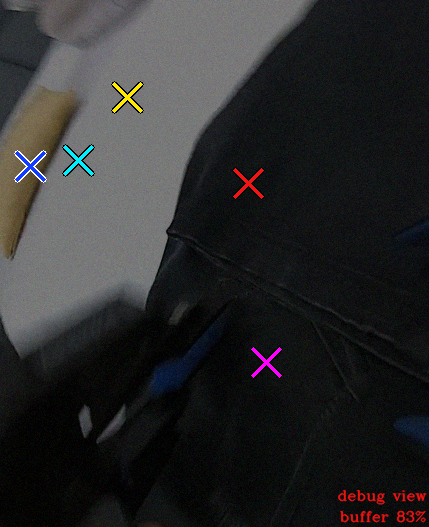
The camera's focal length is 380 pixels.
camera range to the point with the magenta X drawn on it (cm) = 18.3
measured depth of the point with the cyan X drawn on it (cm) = 68.8
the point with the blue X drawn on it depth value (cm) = 82.8
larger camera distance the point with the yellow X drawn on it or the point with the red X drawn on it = point with the yellow X drawn on it
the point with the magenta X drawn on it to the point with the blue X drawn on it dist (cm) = 86.2
